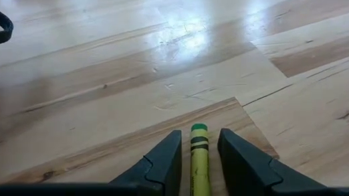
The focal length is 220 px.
| the yellow pencil at pixel (199, 177) depth estimate | 8.4cm. |
| pixel (219, 43) depth estimate | 14.0cm. |
| pixel (54, 76) depth estimate | 13.8cm. |
| pixel (250, 76) depth estimate | 12.1cm. |
| pixel (162, 43) depth estimate | 14.7cm. |
| pixel (251, 63) depth estimate | 12.6cm. |
| direct distance pixel (162, 43)–the yellow pencil at pixel (199, 177) | 9.4cm. |
